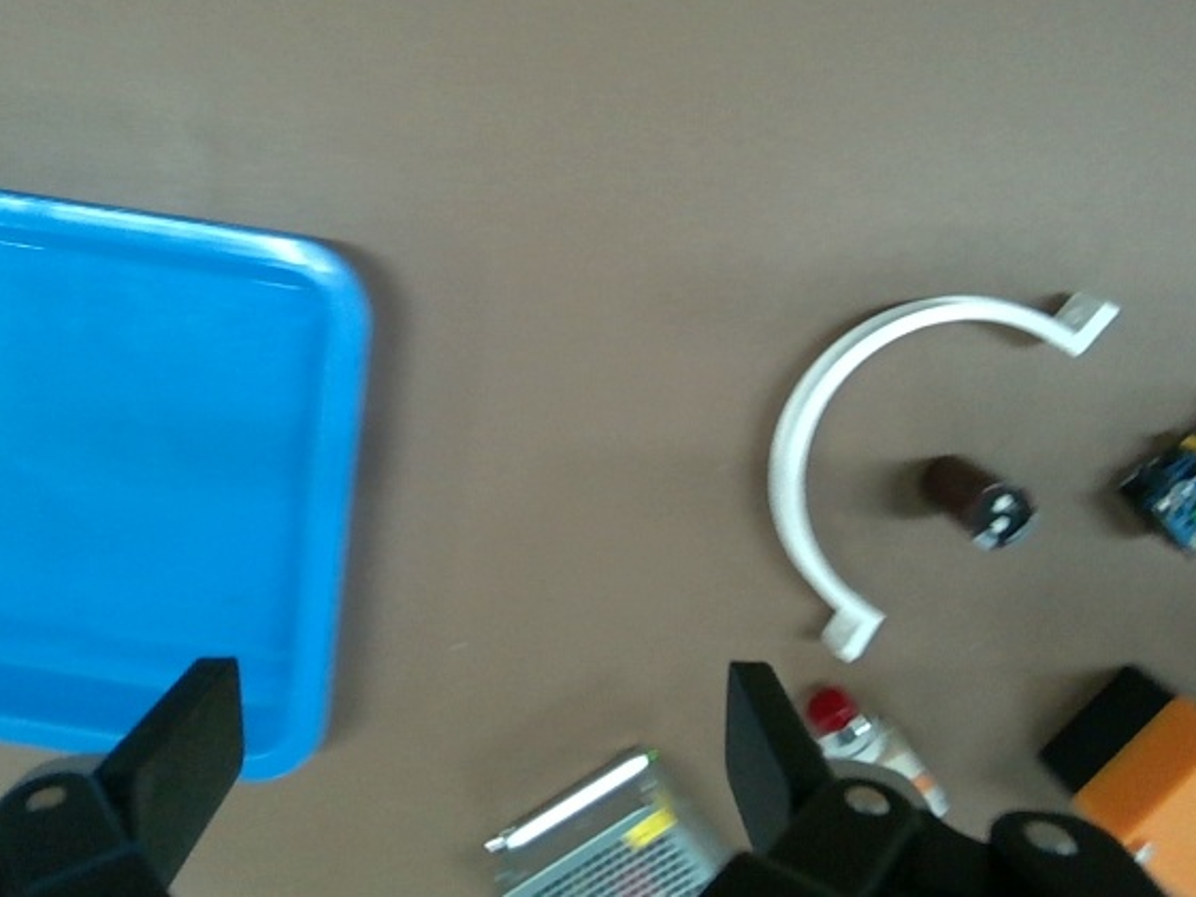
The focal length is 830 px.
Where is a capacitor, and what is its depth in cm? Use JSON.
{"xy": [975, 497], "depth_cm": 34.9}
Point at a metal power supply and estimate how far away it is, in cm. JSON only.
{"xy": [604, 844], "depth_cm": 39.5}
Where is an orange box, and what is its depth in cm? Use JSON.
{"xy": [1148, 780], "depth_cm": 37.2}
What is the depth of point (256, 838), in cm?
43.9
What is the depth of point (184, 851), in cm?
12.9
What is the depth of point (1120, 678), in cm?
40.8
